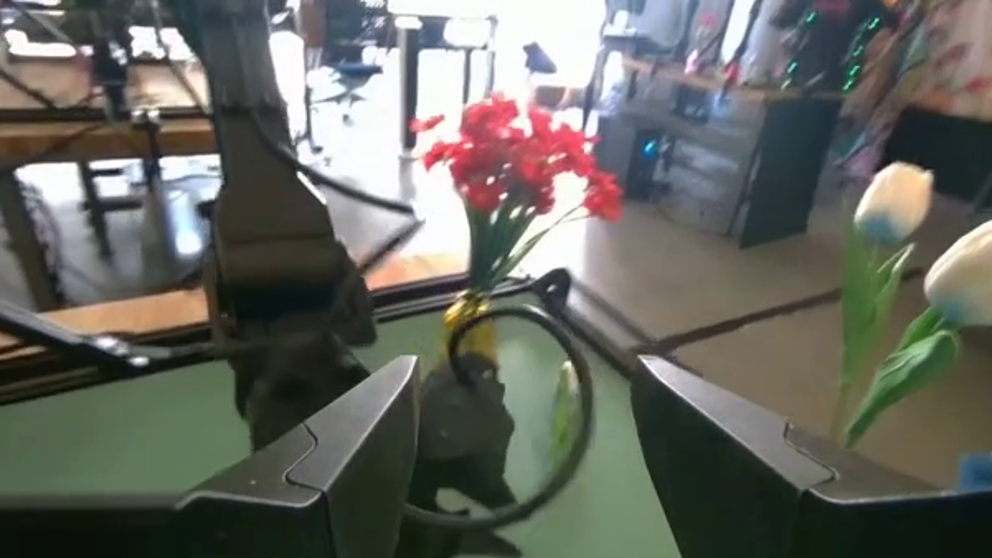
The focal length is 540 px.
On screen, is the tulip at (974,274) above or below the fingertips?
above
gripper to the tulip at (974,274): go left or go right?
right
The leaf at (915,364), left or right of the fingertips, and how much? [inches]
right 7.1in
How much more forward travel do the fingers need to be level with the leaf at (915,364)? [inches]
4.6in
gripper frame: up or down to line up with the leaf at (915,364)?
down
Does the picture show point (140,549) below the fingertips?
yes
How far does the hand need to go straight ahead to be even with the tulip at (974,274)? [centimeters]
10.2cm
